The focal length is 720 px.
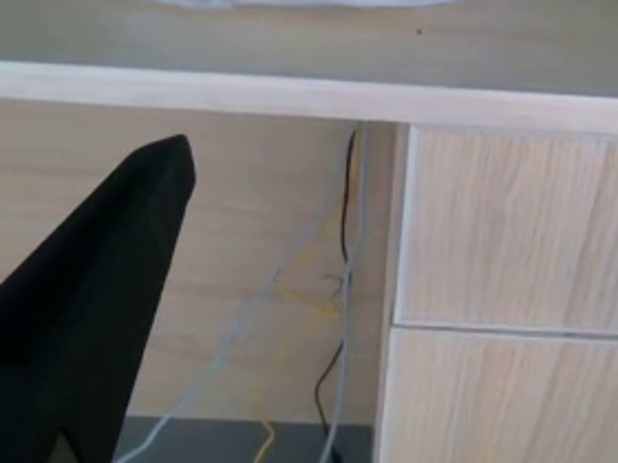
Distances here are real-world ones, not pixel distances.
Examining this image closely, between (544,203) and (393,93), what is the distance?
9.3 centimetres

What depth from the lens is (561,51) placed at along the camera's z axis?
31.5cm

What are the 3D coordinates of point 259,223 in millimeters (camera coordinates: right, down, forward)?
(-61, -9, 944)

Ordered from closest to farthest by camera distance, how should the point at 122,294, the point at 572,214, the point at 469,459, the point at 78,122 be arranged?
the point at 122,294 < the point at 572,214 < the point at 469,459 < the point at 78,122

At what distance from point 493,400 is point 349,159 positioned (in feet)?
1.556

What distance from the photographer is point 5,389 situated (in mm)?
81

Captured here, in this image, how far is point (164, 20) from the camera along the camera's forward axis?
1.114 feet

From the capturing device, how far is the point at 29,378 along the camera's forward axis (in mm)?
82

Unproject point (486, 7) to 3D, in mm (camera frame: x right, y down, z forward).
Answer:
(91, -115, 353)

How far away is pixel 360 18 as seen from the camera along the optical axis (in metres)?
0.344

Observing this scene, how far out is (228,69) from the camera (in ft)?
0.982

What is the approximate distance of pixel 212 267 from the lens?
100.7cm

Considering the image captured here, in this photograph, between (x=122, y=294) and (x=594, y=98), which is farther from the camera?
(x=594, y=98)

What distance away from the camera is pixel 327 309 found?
3.380ft

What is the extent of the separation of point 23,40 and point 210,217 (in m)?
0.628

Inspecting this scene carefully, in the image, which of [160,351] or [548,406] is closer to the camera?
[548,406]

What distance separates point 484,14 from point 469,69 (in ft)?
0.208

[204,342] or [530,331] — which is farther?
[204,342]

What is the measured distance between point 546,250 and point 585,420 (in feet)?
0.478

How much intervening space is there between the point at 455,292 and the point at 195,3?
0.194 m

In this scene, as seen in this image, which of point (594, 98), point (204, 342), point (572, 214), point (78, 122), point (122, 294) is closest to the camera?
point (122, 294)

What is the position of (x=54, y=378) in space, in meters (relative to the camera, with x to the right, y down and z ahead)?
(-0.027, 0.016, 0.084)

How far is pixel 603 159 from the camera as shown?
0.990 ft
